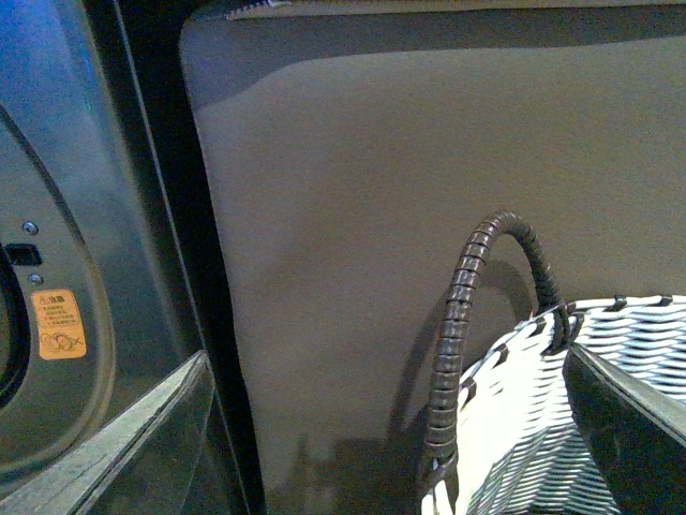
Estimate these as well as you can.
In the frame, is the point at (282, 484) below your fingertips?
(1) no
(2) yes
(2) yes
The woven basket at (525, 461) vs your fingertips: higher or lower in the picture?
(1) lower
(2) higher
(1) lower
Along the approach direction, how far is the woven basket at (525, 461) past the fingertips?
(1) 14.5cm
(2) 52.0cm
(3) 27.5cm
(1) 14.5cm
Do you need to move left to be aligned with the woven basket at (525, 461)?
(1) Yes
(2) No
(2) No
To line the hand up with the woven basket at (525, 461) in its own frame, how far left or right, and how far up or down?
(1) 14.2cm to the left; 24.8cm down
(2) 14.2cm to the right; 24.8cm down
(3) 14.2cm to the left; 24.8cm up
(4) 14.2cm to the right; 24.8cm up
(2) 14.2cm to the right; 24.8cm down
